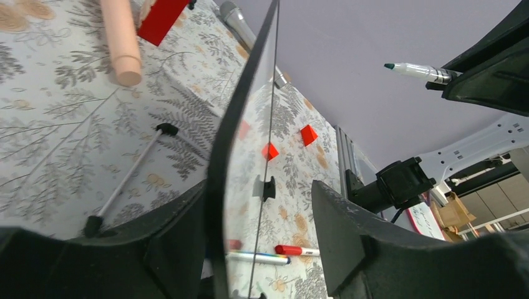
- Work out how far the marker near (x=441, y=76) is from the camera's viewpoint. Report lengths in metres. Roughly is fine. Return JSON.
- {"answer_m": 0.19}
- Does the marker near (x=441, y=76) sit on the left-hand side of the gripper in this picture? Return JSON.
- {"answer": false}
